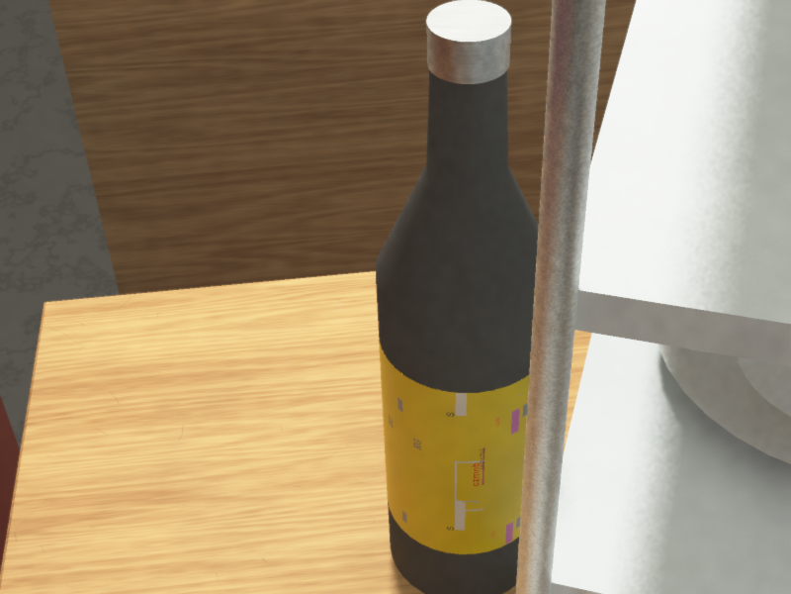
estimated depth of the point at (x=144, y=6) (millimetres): 950
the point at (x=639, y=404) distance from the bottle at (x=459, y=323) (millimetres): 82
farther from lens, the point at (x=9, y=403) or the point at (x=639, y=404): point at (x=9, y=403)
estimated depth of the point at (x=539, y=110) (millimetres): 1055
